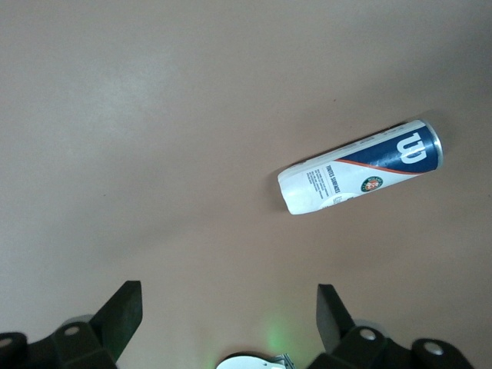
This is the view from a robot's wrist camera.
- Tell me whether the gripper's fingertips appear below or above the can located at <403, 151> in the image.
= below
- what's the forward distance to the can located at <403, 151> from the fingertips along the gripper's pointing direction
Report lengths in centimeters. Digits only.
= 22.6
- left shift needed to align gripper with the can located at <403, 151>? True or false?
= false
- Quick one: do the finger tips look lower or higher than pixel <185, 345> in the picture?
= higher
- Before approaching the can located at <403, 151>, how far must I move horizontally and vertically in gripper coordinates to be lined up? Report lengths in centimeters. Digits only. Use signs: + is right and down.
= [21.0, -8.9]
